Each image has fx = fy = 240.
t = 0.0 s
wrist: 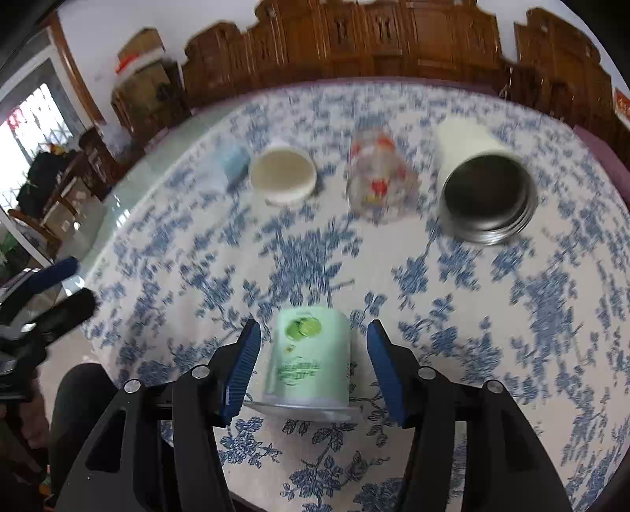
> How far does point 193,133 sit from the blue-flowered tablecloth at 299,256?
About 66.5 cm.
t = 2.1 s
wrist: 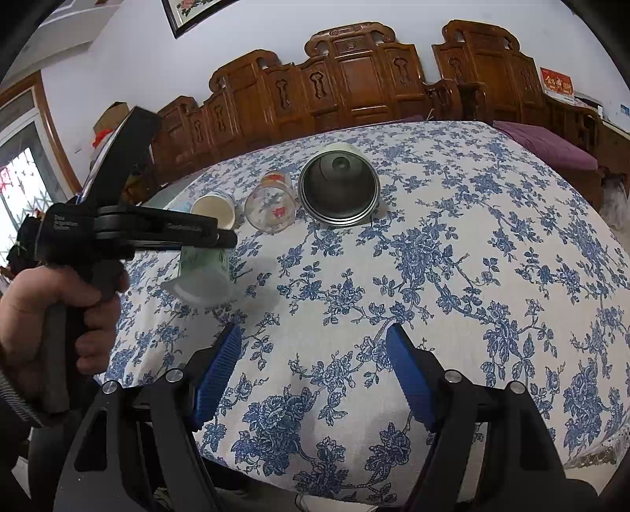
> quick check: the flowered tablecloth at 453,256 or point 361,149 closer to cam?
The flowered tablecloth at 453,256.
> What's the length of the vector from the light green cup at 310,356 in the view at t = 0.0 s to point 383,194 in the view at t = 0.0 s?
About 17.8 cm.
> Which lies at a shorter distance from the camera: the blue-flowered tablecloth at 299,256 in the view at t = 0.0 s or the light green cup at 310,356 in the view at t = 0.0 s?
The light green cup.
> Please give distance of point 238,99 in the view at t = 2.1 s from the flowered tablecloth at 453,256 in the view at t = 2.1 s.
About 163.1 cm.
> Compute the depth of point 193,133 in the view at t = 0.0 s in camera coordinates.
About 61.0 cm.
